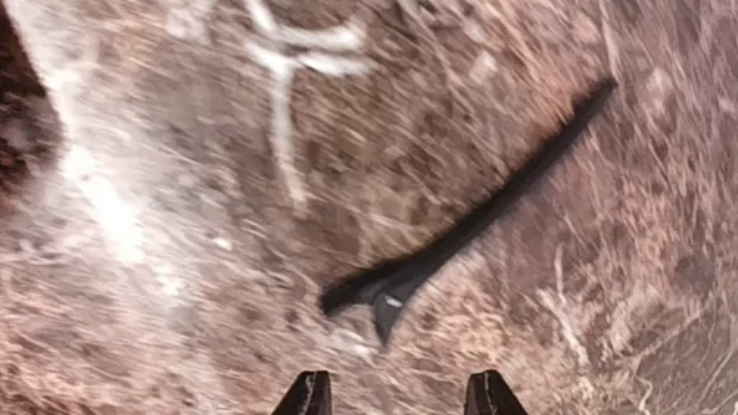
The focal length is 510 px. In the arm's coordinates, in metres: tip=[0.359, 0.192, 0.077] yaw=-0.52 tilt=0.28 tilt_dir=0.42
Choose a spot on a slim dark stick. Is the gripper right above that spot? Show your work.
Slim dark stick: pixel (470, 222)
Spot straight below the gripper: (365, 259)
Offset right in the picture: about 0.033 m
Offset up in the picture: about 0.010 m
Picture right, in the arm's axes = (cos(yaw), sin(yaw)) = (cos(-0.52), sin(-0.52)) = (0.868, -0.497)
Picture up, in the arm's axes = (-sin(yaw), cos(yaw)) = (0.497, 0.868)
Move = offset right * picture right + offset up * picture up = 0.033 * (0.868, -0.497) + 0.010 * (0.497, 0.868) = (0.034, -0.008) m
New position = tip + move = (0.359, 0.192) + (0.034, -0.008) = (0.393, 0.184) m
Distance to move = sqrt(0.034^2 + (-0.008)^2) = 0.035 m
Lined up (within 0.02 m)? 0.035 >= 0.02, so no
